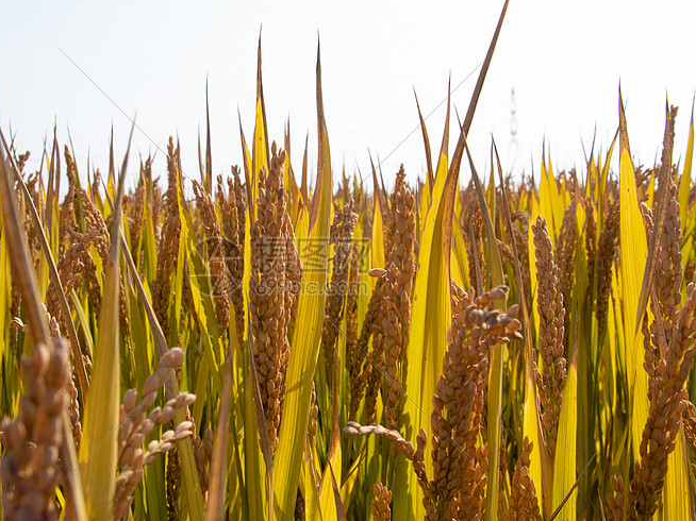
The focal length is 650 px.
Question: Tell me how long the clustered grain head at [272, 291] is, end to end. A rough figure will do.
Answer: About 150 mm

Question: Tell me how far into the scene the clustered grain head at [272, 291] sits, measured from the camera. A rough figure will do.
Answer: About 312 mm

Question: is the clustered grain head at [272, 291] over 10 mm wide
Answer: Yes

